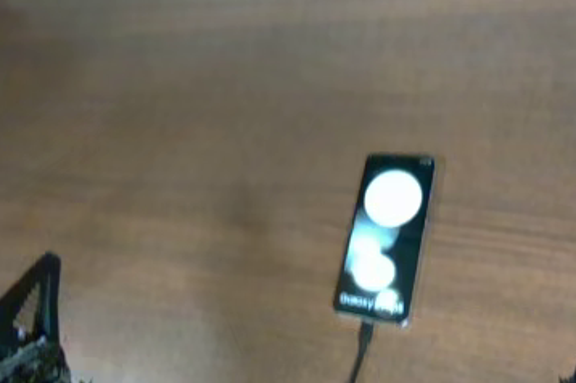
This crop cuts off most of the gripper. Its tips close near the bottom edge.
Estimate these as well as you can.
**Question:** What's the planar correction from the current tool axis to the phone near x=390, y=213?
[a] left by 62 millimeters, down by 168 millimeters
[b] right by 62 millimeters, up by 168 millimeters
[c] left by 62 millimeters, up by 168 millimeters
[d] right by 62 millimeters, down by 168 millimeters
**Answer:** d

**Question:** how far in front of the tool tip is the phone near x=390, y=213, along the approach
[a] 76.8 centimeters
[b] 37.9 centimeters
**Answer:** b

